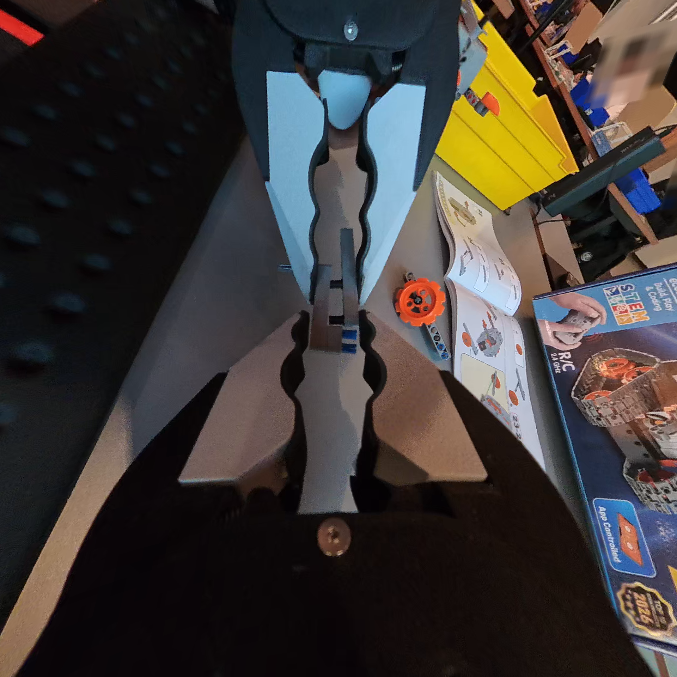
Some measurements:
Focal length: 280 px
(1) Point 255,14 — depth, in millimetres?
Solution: about 111 millimetres
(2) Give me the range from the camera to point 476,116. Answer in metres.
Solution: about 0.357 metres
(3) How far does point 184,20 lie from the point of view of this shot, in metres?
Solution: about 0.199 metres
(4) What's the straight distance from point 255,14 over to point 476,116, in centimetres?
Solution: about 35.6 centimetres
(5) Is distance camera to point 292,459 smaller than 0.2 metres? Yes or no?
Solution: yes
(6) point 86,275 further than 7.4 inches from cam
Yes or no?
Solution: no
